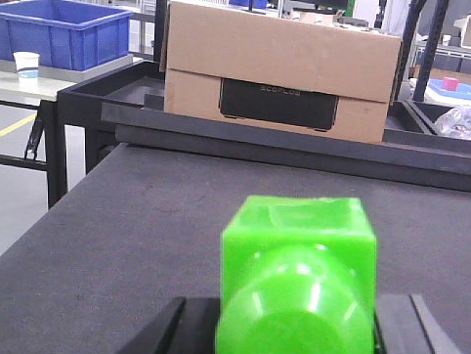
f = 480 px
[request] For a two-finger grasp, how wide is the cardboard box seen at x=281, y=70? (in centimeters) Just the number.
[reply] 21.0
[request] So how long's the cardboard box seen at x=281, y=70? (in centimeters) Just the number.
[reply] 44.6
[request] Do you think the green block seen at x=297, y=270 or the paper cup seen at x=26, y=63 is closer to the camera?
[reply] green block
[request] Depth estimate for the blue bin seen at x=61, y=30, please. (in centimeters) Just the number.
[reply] 142.2
